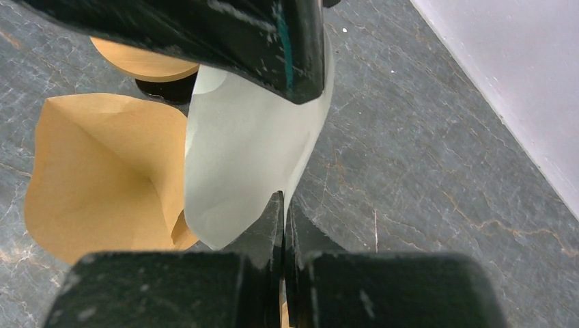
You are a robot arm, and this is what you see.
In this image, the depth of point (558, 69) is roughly 16.5 inches.
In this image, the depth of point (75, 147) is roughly 7.1 inches.
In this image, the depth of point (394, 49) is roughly 18.5 inches.
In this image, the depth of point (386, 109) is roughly 17.4 inches.
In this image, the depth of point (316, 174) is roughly 15.4 inches.
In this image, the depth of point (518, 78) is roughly 18.2 inches.
